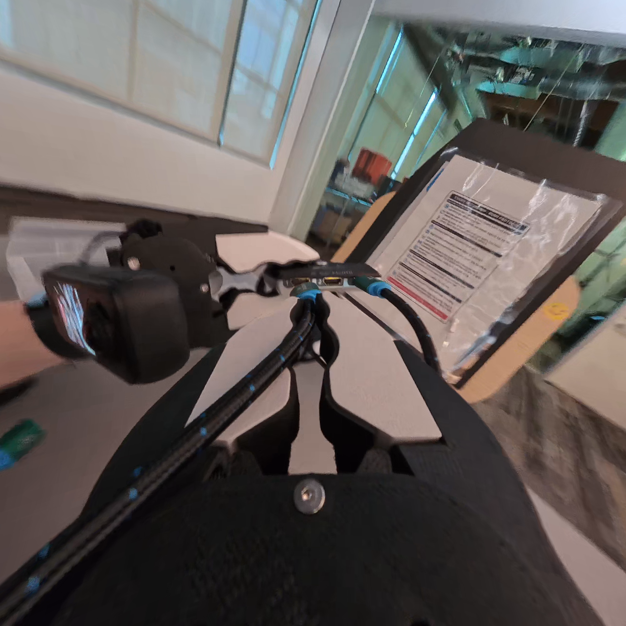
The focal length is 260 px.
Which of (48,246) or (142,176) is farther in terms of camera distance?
(142,176)

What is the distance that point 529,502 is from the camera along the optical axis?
0.053m

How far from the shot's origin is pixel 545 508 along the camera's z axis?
45.4 centimetres

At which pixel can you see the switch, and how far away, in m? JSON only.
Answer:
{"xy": [338, 271], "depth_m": 0.209}

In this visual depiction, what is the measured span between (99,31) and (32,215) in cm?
135.2

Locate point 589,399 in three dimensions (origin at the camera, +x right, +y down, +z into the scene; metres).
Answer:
(3.119, 0.978, 2.957)

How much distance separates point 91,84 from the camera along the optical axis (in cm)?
192.2

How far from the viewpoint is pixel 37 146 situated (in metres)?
1.881

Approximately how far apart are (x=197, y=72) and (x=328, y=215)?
6.712 ft

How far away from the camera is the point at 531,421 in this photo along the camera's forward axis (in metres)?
2.182

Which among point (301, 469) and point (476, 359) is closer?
point (301, 469)

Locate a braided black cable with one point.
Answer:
[237,396]

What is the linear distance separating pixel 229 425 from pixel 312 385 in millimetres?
420

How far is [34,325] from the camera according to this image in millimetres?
206

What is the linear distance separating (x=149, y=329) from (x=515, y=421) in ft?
8.962

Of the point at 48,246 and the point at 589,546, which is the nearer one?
the point at 48,246

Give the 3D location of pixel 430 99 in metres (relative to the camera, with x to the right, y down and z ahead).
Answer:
(2.053, -3.721, 4.587)

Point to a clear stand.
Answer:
[474, 257]

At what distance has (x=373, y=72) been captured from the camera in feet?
11.482

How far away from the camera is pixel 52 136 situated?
6.259 ft
